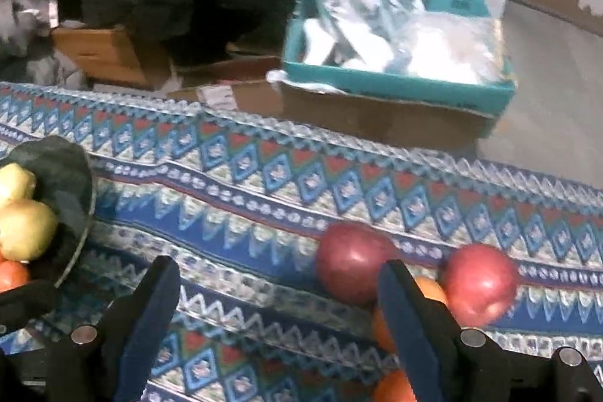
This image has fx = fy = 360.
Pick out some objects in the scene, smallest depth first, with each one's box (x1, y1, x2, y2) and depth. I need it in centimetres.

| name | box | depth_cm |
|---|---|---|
| red apple | [442, 244, 519, 327] | 24.3 |
| small orange fruit | [371, 276, 448, 353] | 25.0 |
| red apple | [315, 222, 399, 305] | 26.1 |
| white plastic bag | [388, 12, 501, 84] | 47.5 |
| cardboard box | [166, 79, 489, 152] | 53.4 |

